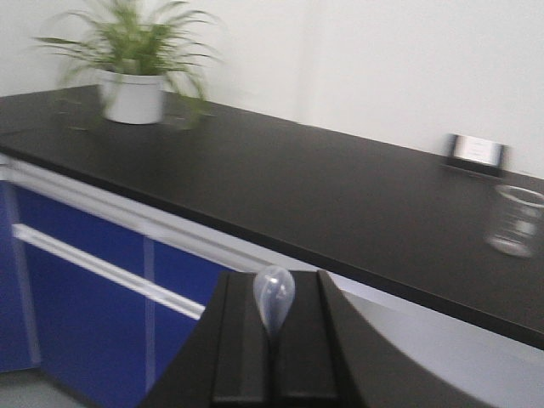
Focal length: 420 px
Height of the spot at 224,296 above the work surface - 25.5cm
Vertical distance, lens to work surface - 32.2cm
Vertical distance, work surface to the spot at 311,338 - 25.8cm
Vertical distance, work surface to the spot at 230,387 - 26.0cm
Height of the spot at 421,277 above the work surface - 0.0cm
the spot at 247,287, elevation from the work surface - 25.5cm
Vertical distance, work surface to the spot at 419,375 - 26.8cm
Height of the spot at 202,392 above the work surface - 26.1cm
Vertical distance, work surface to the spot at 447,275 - 0.0cm
